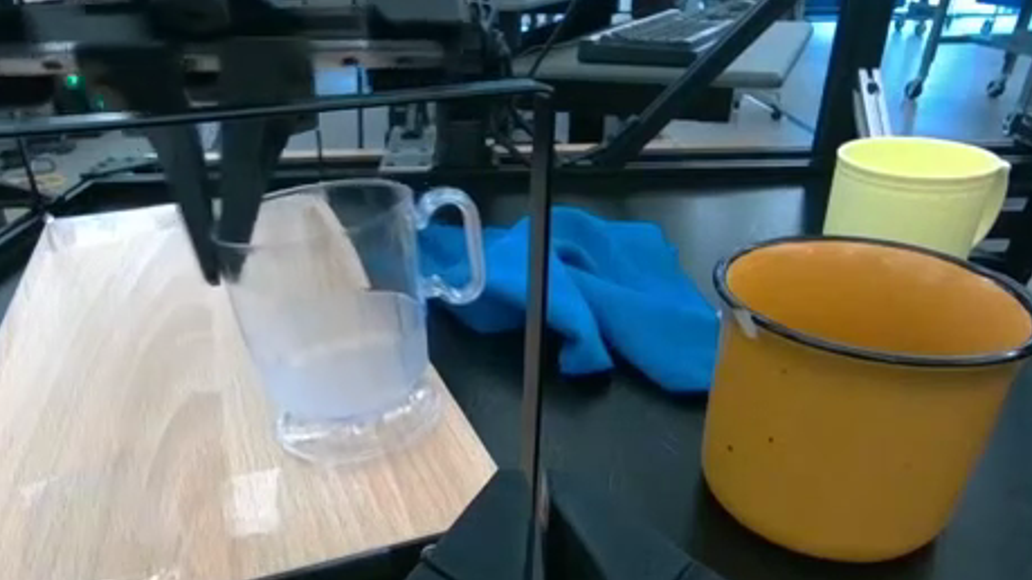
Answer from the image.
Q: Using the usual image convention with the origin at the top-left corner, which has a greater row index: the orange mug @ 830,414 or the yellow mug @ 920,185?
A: the orange mug
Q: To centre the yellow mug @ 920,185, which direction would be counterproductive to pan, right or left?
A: left
